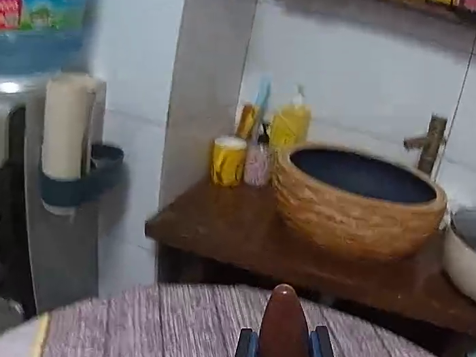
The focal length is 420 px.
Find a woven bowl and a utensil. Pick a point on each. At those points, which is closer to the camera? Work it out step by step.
Woven bowl: pixel (360, 205), depth ≈ 72.8 cm
Utensil: pixel (285, 337), depth ≈ 11.6 cm
Compare the depths: 11.6 < 72.8
Answer: utensil
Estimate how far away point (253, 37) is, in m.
1.055
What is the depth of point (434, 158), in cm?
99.8
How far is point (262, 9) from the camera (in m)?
1.019
